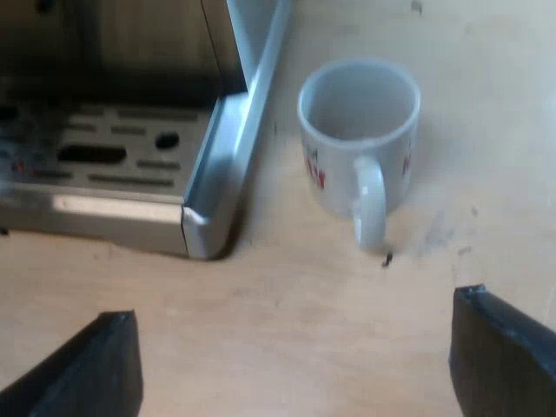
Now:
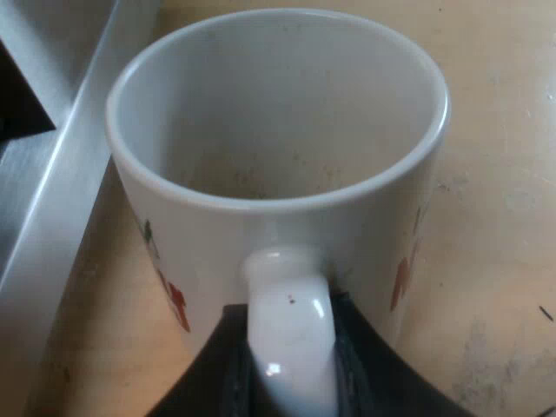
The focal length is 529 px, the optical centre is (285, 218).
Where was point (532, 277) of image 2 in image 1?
[473, 191]
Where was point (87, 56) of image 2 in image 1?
[259, 47]
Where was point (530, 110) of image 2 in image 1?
[497, 102]
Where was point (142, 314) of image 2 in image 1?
[278, 187]
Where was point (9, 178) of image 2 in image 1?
[229, 113]
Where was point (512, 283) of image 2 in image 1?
[463, 192]
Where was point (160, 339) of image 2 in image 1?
[287, 199]
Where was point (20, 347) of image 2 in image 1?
[235, 192]
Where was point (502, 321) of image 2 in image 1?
[454, 208]
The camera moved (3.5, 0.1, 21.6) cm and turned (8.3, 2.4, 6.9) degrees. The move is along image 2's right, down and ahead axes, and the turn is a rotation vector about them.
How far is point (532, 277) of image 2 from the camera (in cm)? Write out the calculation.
In image 1: (473, 191)
Lens distortion: small
With the camera's turn undone = (473, 191) rotated by (-8.3, -2.4, -6.9) degrees = (448, 247)
Parallax in x = 448 - 532 = -84 px
Pixels from centre = 448 - 285 = 163 px
Depth = (focal length · move right - pixels from centre · move ahead) / parallax = (529 · 3.5 - 163 · 21.6) / (-84) = (1851.5 - 3520.8) / (-84) = -1669.3 / (-84) = 19.9 cm
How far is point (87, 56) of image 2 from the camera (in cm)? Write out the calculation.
In image 1: (259, 47)
Lens distortion: small
With the camera's turn undone = (259, 47) rotated by (-8.3, -2.4, -6.9) degrees = (223, 133)
Parallax in x = 223 - 87 = 136 px
Pixels from centre = 223 - 285 = -62 px
Depth = (focal length · move right - pixels from centre · move ahead) / parallax = (529 · 3.5 - (-62) · 21.6) / 136 = (1851.5 - (-1339.2)) / 136 = 3190.7 / 136 = 23.5 cm
